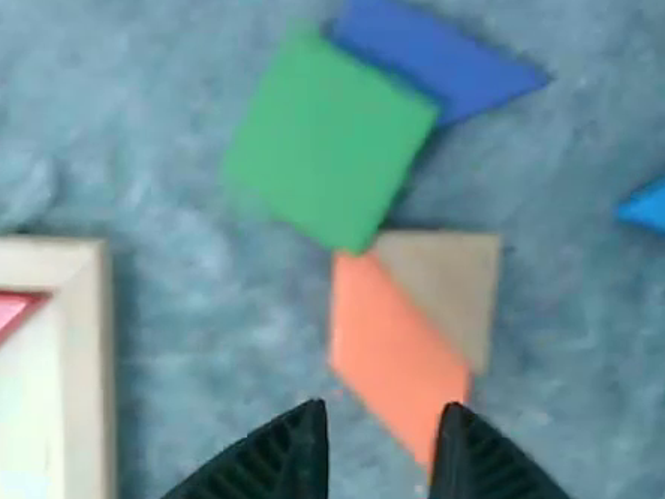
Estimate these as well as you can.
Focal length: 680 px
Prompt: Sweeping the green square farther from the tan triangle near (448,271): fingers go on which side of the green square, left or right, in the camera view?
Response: Right.

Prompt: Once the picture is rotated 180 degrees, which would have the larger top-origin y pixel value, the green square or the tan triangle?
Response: The green square.

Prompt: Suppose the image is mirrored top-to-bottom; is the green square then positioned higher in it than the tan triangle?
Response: No.

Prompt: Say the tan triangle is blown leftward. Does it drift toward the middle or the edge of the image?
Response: The middle.

